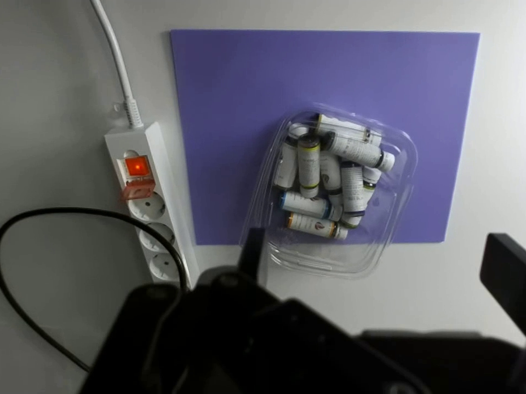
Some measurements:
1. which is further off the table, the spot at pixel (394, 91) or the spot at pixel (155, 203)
the spot at pixel (155, 203)
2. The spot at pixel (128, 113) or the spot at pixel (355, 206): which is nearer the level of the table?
the spot at pixel (128, 113)
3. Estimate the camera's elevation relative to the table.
0.458 m
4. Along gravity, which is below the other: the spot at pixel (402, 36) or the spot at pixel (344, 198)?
the spot at pixel (402, 36)
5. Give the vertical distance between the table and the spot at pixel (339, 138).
0.047 m
